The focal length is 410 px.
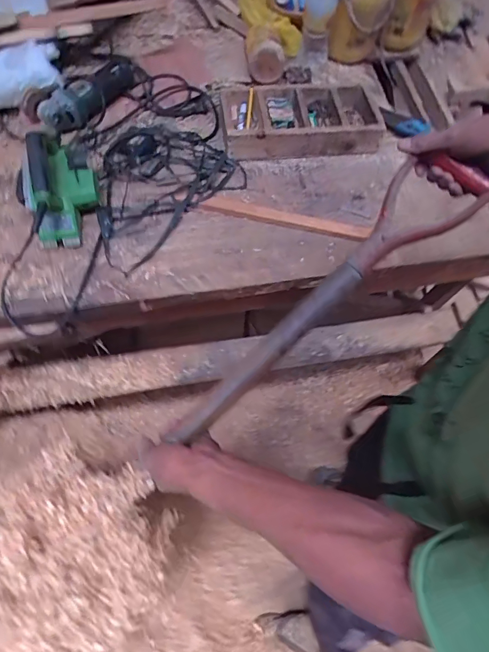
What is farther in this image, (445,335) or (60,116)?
(445,335)

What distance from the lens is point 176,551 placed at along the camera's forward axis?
3.897 feet

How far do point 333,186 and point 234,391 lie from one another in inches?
23.74

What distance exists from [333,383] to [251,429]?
327 millimetres

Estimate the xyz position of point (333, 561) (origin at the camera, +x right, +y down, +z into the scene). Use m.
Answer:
(0.074, 0.194, 0.342)

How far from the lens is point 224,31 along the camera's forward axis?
1.19 metres

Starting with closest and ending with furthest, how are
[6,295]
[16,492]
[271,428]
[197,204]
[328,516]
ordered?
[328,516] → [16,492] → [6,295] → [197,204] → [271,428]

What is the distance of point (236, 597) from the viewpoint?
1.19 m

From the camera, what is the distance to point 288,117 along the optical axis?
38.27 inches

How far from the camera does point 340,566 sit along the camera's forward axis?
33.7 cm

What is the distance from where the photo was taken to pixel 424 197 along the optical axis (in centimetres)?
89.0

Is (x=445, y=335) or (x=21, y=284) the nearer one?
(x=21, y=284)

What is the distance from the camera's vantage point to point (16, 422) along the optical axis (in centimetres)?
111.6

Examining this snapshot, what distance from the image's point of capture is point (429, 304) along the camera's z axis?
48.62 inches

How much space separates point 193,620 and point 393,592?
1.02 m

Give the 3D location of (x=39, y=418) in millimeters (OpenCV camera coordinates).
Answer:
(-571, 258, 1157)

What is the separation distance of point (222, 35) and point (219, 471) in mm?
1239

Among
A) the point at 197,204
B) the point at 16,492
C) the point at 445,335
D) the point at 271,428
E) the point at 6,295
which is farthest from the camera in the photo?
the point at 271,428

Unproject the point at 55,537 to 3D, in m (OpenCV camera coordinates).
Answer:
(-0.220, 0.246, 0.484)

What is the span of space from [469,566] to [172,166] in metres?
0.93

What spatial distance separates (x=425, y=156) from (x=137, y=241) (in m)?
0.57

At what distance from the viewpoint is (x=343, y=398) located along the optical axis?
1445 mm

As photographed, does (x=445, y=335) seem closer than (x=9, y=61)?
No
